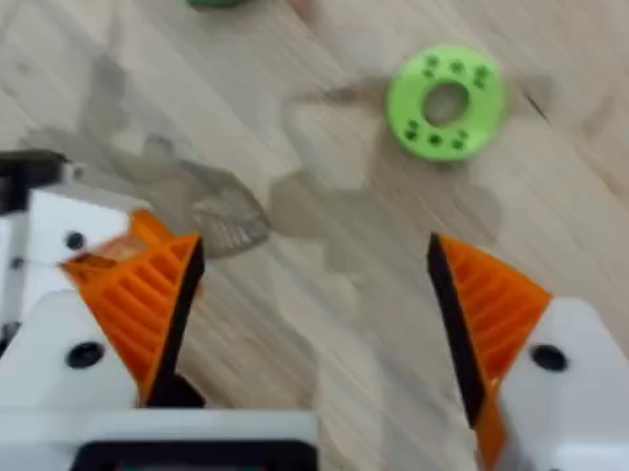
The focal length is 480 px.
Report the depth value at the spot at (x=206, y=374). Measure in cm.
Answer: 48.3 centimeters from the camera.
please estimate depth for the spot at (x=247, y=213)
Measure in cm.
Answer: Roughly 43.5 centimeters.
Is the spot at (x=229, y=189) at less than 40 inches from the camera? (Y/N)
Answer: Y
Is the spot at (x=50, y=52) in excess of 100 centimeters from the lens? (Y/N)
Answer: N
